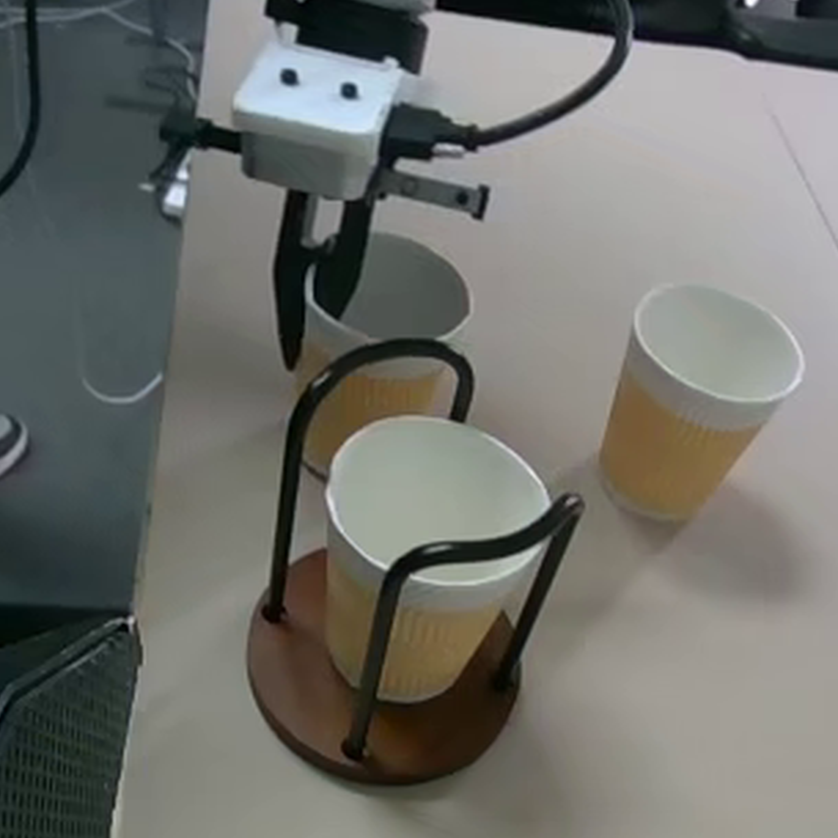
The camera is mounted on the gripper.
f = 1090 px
Query: Tell me if the cup at <715, 364> is wider than 3 cm.
Result: Yes.
Query: What size is the cup at <715, 364> along its longest edge? Measure in centimeters.
Result: About 10.0 cm.
Query: The cup at <715, 364> from the holder at <342, 732>, distance? Measure in centimeters.
Result: About 23.0 cm.
Query: Tell me the distance from the viewpoint to the holder. Measure in centimeters.
Result: About 37.8 cm.
